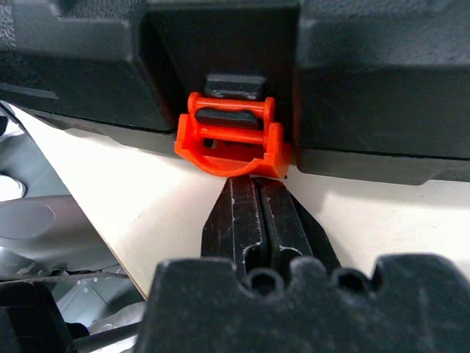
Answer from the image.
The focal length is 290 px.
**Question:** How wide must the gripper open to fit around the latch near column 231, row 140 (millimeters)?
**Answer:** 26

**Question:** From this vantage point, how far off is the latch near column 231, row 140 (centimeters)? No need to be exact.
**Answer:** 7

